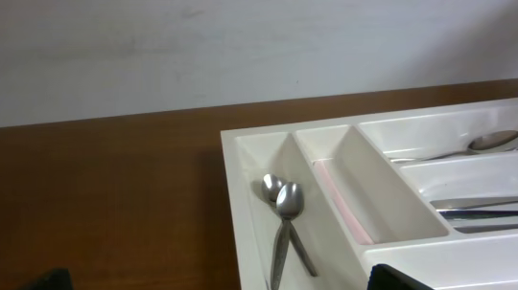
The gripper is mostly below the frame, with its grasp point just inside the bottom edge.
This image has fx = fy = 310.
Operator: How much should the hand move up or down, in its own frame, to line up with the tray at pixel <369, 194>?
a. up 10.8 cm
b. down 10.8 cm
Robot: b
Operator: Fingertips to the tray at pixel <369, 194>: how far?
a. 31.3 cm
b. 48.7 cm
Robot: a
